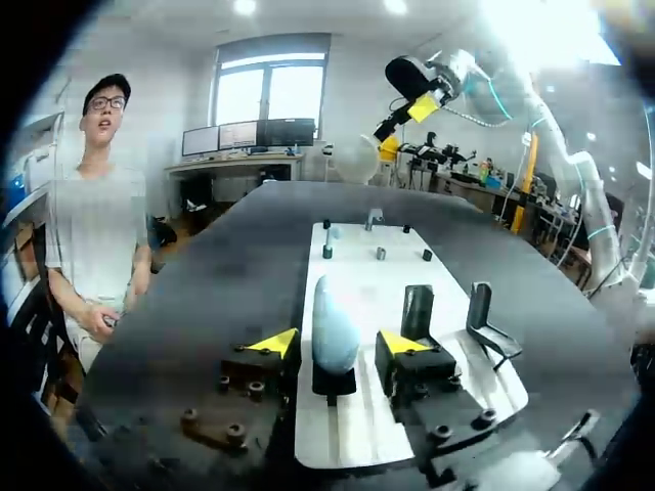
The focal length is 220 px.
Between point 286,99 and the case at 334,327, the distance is 3.0 m.
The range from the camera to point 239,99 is 2.2 m.
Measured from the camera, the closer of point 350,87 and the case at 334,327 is the case at 334,327.
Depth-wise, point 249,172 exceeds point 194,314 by 2.3 m.
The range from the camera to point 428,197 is 0.6 m.
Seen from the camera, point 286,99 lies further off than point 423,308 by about 2.1 m.
